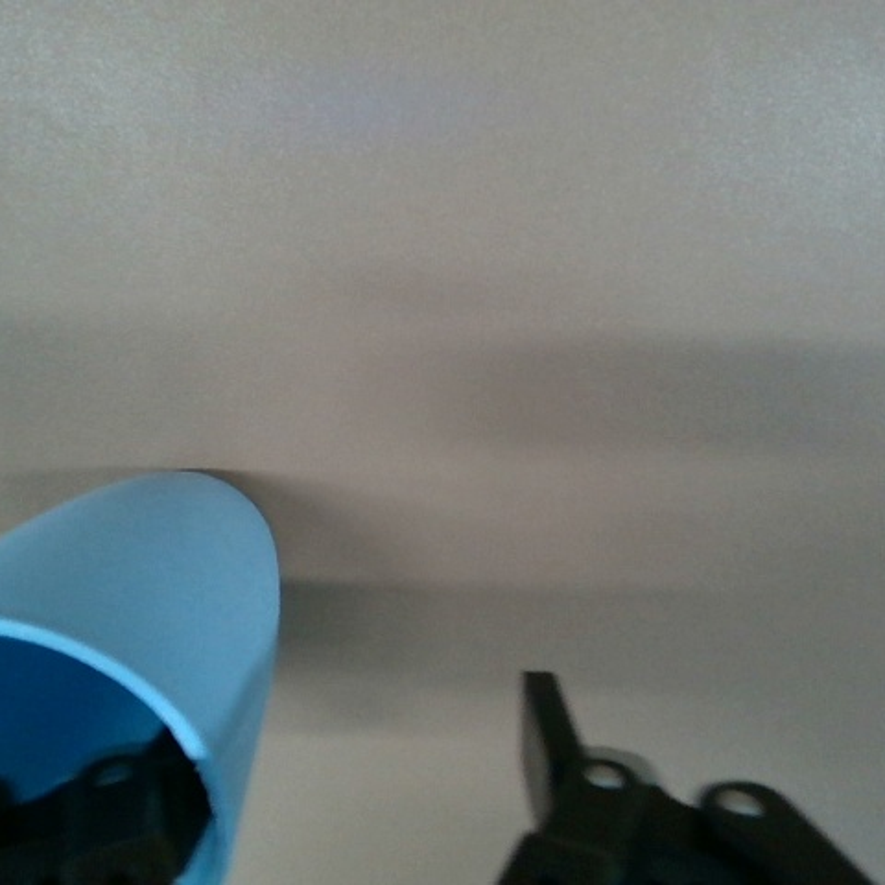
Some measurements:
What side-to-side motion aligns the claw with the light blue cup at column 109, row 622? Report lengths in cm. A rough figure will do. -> left by 4
